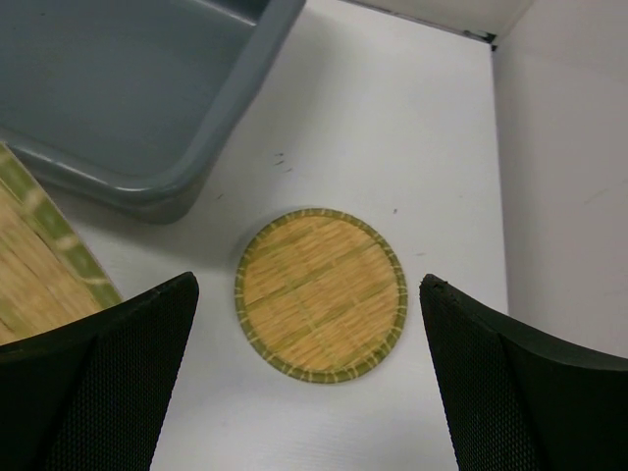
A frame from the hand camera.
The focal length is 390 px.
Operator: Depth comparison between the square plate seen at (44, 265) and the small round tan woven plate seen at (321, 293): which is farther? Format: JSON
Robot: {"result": "small round tan woven plate"}
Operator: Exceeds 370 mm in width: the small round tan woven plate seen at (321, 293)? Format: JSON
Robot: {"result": false}
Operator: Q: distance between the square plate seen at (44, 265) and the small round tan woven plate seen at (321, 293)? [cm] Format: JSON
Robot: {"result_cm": 26.8}
